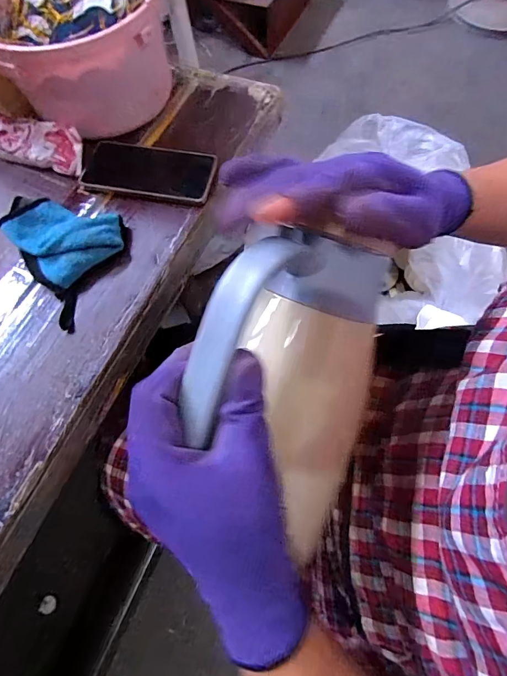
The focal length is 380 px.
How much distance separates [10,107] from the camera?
0.51m

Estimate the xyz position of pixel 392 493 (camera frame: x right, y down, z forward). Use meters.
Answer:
(0.104, 0.114, 0.295)

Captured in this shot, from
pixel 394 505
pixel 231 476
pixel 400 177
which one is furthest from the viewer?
pixel 394 505

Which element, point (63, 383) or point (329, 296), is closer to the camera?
point (329, 296)

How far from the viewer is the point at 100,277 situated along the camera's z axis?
17.16 inches

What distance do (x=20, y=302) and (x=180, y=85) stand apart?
0.39 m

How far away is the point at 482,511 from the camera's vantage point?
183 mm

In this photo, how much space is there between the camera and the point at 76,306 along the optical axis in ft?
1.39

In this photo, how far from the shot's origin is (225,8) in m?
1.56

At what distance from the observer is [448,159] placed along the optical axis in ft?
2.03

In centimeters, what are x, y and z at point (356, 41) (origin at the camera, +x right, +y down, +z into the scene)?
(46.8, -134.9, 160.3)

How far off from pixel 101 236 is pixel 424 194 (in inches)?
13.43

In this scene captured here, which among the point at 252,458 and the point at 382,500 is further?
the point at 382,500

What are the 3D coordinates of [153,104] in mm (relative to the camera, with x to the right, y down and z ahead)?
(-136, -323, 500)

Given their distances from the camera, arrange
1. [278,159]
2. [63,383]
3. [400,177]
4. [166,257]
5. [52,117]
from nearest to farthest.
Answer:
1. [400,177]
2. [278,159]
3. [63,383]
4. [166,257]
5. [52,117]

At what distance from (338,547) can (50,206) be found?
1.556ft

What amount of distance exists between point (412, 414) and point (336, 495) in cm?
9.9

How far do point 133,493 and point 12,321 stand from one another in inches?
12.20

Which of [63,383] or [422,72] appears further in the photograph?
[422,72]

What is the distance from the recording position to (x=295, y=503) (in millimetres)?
262

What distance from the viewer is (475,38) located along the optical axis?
1570 millimetres

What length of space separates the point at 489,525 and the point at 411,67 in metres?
2.01

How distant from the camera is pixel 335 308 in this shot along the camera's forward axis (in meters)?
0.24
